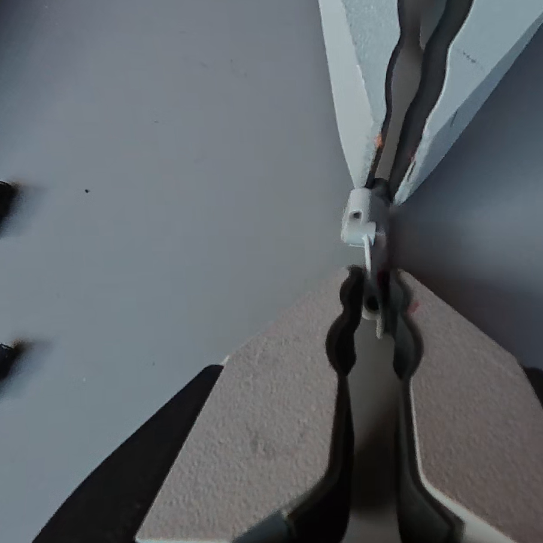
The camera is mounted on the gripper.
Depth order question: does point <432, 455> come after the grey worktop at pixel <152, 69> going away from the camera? no
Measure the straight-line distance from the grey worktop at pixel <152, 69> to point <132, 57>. 7 millimeters or so.
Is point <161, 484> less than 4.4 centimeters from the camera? no
